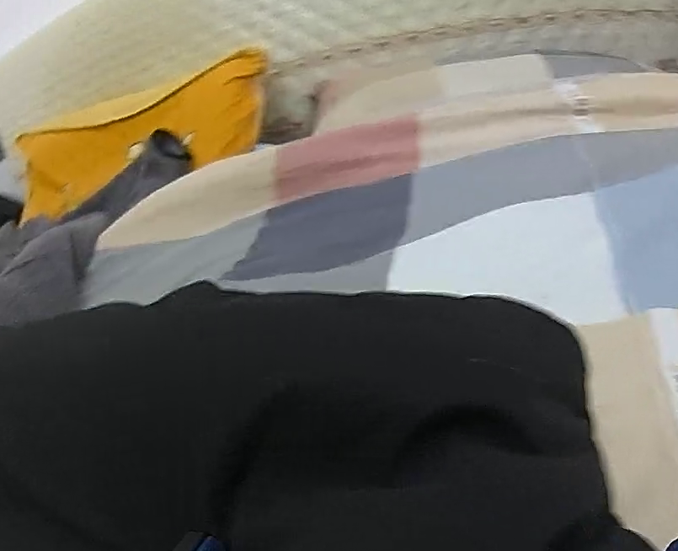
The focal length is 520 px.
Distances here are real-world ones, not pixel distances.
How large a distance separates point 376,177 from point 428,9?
53.2 cm

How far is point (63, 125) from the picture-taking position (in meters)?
1.035

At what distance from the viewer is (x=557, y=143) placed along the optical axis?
1.761 feet

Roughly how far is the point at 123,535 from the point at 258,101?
93.4cm

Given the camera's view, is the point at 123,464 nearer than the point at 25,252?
Yes

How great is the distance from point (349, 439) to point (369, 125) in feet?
1.970

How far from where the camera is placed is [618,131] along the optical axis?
0.536 metres

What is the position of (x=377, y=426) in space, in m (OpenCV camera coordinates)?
(0.009, 0.038, 0.127)

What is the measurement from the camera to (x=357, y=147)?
25.54 inches

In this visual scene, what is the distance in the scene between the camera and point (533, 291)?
355mm

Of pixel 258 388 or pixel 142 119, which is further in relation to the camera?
pixel 142 119

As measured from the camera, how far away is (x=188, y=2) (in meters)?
0.977

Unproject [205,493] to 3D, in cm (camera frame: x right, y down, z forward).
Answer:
(-3.7, 5.4, 12.4)

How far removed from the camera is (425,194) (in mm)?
536

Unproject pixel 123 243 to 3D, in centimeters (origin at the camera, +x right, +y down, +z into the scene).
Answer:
(-29.7, -5.6, 67.1)

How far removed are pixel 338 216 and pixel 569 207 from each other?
245mm

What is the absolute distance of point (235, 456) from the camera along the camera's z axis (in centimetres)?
12.7

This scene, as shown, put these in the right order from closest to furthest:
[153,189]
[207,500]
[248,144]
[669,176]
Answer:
[207,500] → [669,176] → [153,189] → [248,144]

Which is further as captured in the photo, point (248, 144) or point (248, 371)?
point (248, 144)

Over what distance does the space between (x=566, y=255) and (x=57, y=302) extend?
546 mm

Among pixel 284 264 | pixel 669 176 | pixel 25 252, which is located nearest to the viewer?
pixel 669 176

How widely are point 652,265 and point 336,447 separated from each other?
0.320 metres

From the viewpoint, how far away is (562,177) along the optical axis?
468 millimetres
